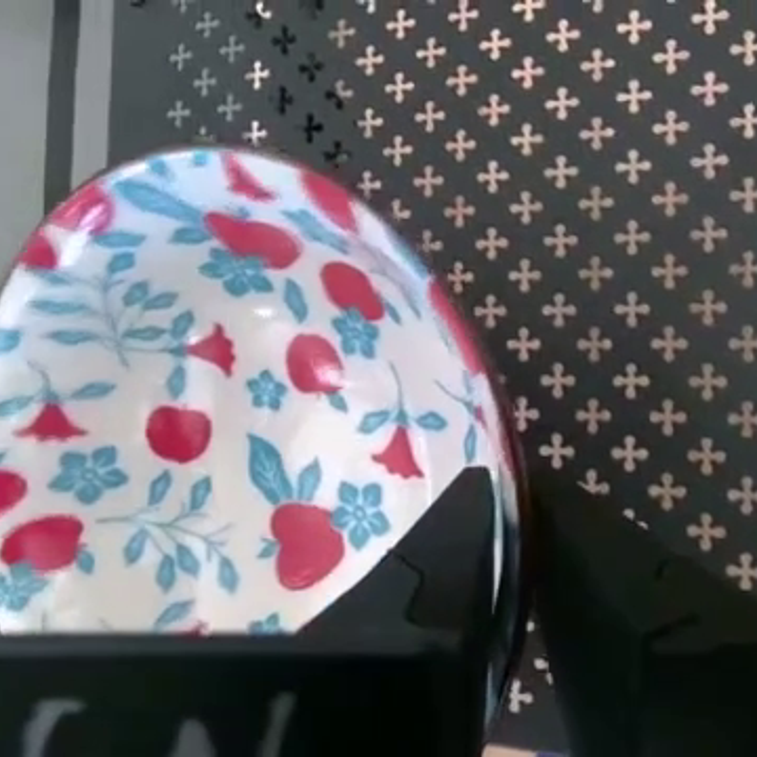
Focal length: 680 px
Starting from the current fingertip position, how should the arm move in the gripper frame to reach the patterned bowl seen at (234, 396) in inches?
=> 2 in left, 0 in up and 2 in forward
